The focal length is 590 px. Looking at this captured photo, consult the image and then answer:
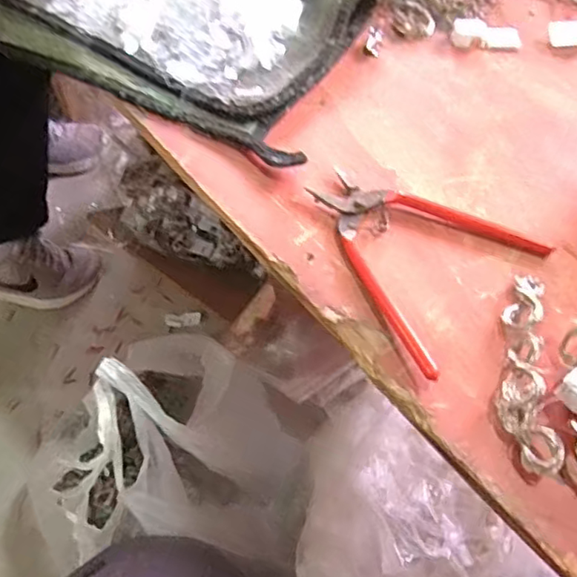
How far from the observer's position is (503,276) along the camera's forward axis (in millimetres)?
355

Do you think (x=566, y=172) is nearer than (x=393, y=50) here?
Yes

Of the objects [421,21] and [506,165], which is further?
[421,21]

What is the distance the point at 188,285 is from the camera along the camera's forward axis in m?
0.749

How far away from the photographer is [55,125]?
1.097 metres

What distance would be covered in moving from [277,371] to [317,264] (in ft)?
0.879

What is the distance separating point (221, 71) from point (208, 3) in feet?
0.241

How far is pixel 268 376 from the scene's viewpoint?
0.596 meters

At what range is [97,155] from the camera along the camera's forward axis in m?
1.140

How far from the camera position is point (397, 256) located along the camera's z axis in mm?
360

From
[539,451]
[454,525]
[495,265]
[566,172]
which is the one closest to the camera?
[539,451]

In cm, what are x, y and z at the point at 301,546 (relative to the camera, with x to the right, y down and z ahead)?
(1.4, 28.8, 64.2)

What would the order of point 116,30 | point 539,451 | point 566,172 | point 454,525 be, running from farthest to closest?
point 454,525 > point 116,30 > point 566,172 > point 539,451

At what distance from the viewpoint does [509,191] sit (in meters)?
0.398

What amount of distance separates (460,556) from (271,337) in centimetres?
36.0

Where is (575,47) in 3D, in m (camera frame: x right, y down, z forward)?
(0.239, -0.199, 0.490)

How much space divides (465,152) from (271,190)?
14.2cm

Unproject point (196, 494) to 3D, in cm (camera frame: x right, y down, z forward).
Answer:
(-11.3, 25.5, 72.1)

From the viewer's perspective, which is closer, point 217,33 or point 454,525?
point 217,33

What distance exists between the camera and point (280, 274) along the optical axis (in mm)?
351

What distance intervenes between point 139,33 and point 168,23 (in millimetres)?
23

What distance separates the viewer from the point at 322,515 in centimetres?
63.4

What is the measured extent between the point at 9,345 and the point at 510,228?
0.809 meters
